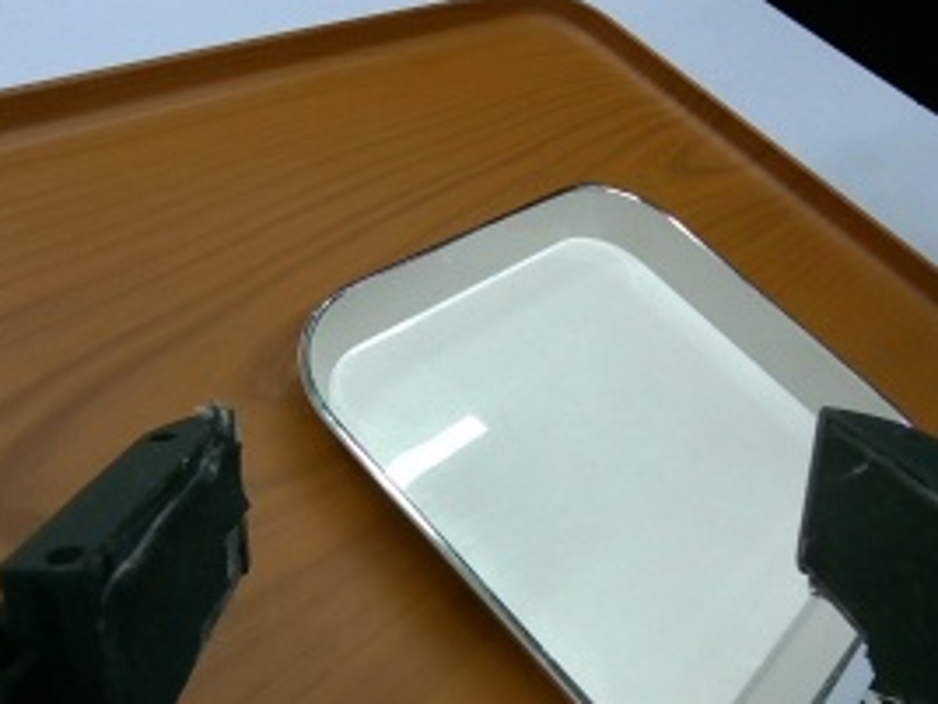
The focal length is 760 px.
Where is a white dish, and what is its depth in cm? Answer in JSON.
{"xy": [572, 390], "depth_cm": 23.2}
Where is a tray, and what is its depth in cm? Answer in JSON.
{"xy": [36, 264], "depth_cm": 20.4}
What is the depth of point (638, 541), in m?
0.208
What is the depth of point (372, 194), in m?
0.259
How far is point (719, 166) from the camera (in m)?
0.329
